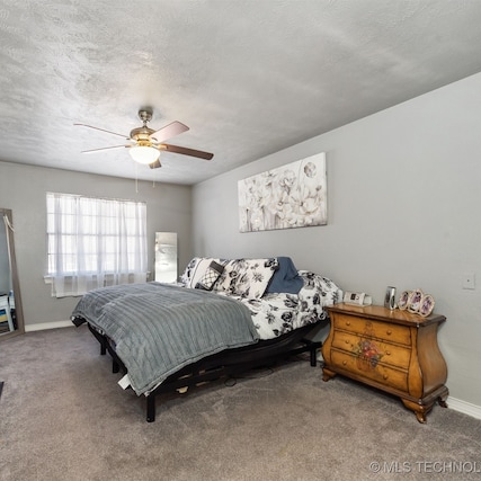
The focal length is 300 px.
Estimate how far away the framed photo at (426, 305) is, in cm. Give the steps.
Endpoints: (430, 294), (423, 317)
Actual span: about 18.2 cm
Span in the image = sqrt((430 - 423)^2 + (317 - 294)^2) = 24 px
Depth = focal length * actual span / span in the image = 300 * 18.2 / 24 = 227.5 cm
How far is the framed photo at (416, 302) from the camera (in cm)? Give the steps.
Endpoints: (417, 289), (411, 312)
Actual span: about 19.2 cm
Span in the image = sqrt((417 - 411)^2 + (312 - 289)^2) = 24 px
Depth = focal length * actual span / span in the image = 300 * 19.2 / 24 = 240.0 cm
